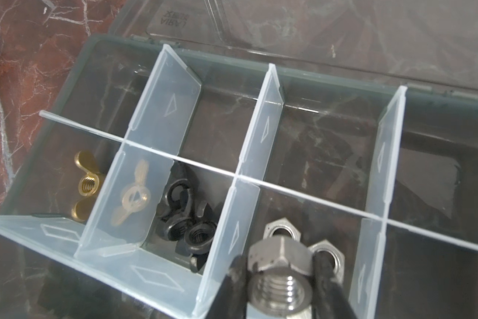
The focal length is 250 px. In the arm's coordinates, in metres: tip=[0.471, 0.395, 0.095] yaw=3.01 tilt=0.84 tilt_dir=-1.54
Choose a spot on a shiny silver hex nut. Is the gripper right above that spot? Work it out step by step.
Shiny silver hex nut: pixel (278, 290)
Where the gripper would land: (273, 266)
Gap right in the image: about 0.003 m
Gap up in the image: about -0.006 m
Image right, in the arm's axes = (cos(yaw), sin(yaw)) = (cos(3.01), sin(3.01)) = (-0.991, 0.131)
Image up, in the arm's axes = (-sin(yaw), cos(yaw)) = (-0.131, -0.991)
Move = gap right * image right + gap up * image up = 0.003 * (-0.991, 0.131) + (-0.006) * (-0.131, -0.991) = (-0.002, 0.006) m
New position = tip + move = (0.471, 0.395) + (-0.002, 0.006) = (0.469, 0.401) m
Length of the move = sqrt((-0.002)^2 + 0.006^2) = 0.006 m
Lined up (within 0.02 m)? 0.006 < 0.02, so yes
